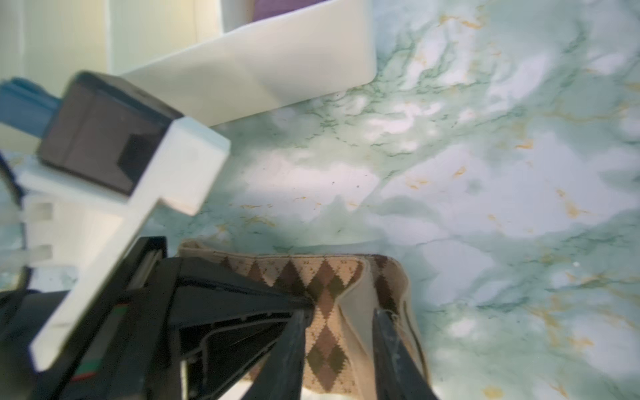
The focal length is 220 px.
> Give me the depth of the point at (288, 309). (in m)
0.132
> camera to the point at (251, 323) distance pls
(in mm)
118
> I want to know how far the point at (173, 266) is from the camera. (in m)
0.117
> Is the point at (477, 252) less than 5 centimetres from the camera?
No.
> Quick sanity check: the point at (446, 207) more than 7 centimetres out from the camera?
Yes.
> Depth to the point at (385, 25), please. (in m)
0.157
